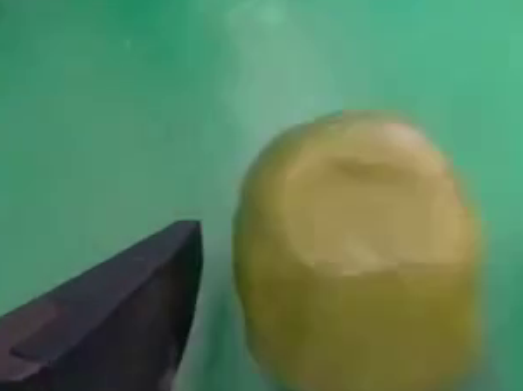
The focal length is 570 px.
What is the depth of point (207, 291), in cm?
11.8
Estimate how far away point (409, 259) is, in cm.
8.4
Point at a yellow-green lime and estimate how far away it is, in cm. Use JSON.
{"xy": [360, 263], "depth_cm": 8.4}
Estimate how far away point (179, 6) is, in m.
0.15
